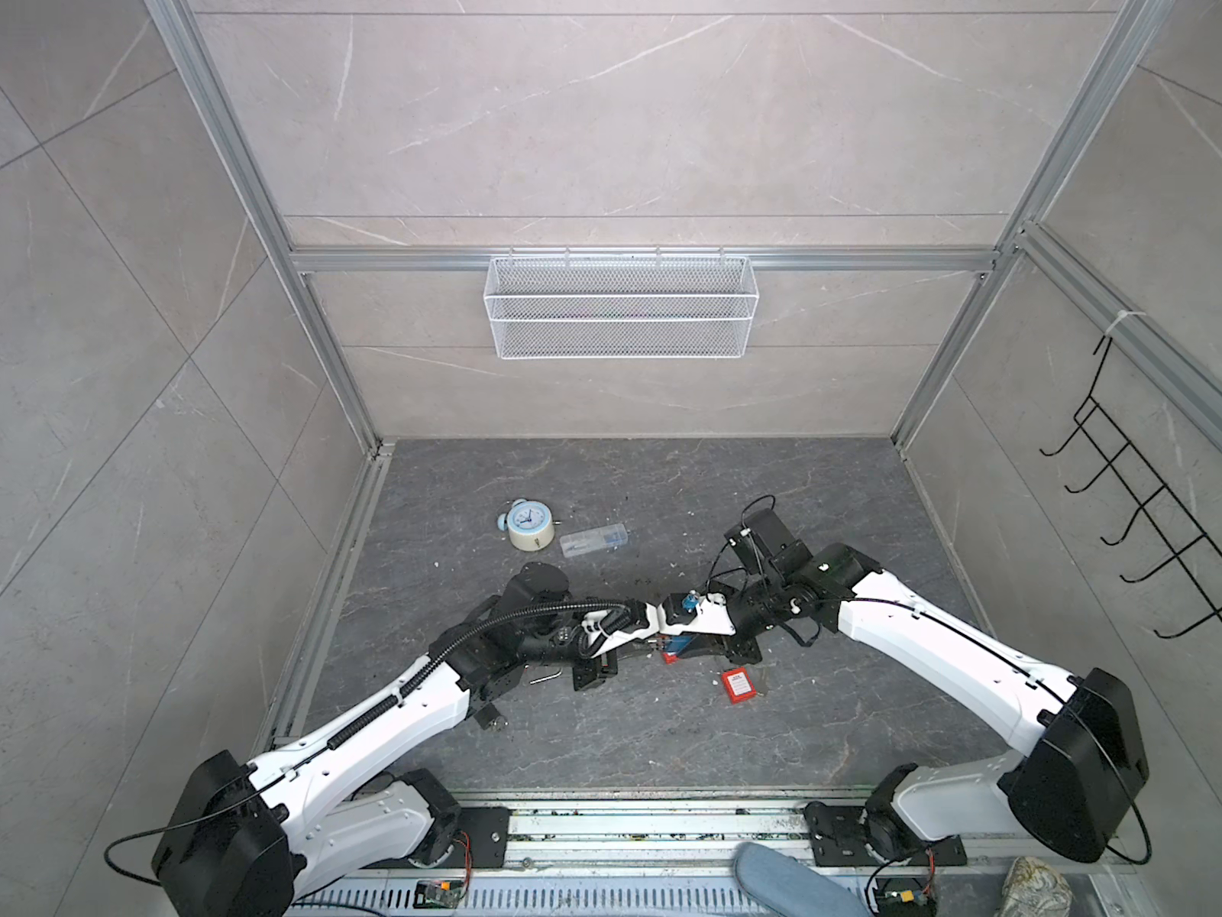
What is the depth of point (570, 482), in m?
1.16
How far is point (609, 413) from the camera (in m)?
1.22
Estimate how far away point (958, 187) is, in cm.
86.9
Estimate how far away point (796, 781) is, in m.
0.80
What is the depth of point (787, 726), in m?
0.85
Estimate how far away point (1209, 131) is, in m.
0.64
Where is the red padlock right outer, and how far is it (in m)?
(738, 685), 0.876 m
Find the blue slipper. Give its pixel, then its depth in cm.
(781, 885), 69.5 cm
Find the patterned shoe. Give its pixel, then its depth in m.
(1032, 888), 0.689 m
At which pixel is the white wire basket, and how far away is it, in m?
(672, 315), 0.956 m
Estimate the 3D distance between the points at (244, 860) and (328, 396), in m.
0.91
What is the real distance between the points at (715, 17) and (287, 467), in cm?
92.1
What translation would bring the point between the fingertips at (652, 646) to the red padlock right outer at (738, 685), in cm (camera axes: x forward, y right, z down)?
14.6, 14.5, 10.4
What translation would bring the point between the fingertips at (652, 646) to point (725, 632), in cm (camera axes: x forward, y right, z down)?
-6.2, 8.2, -3.4
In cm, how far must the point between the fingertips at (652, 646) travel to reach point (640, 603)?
12.8
